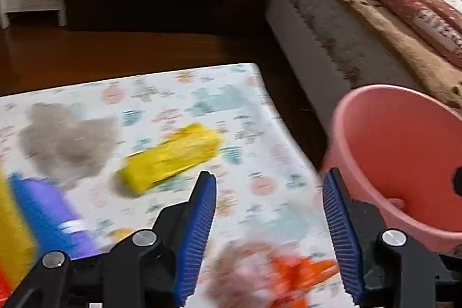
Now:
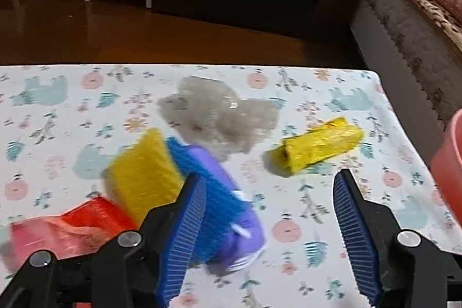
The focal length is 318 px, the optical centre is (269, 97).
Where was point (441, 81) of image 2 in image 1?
[356, 58]
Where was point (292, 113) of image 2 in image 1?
[146, 126]
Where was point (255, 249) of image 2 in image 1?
hidden
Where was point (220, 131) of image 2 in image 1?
[65, 158]
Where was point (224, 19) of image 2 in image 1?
[136, 27]
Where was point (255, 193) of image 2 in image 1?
[101, 220]
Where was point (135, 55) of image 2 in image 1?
[52, 77]
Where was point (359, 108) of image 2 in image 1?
[227, 108]
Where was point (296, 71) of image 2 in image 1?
[157, 78]
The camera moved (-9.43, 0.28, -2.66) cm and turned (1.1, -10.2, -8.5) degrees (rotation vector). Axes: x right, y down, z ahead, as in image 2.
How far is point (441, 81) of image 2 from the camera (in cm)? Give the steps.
Match in image 1: (356, 58)
Lens distortion: too large to triangulate
Depth by eye ≈ 75.9 cm
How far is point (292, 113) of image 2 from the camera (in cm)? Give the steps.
Match in image 1: (146, 126)
Lens distortion: too large to triangulate
Depth by eye ≈ 34.4 cm
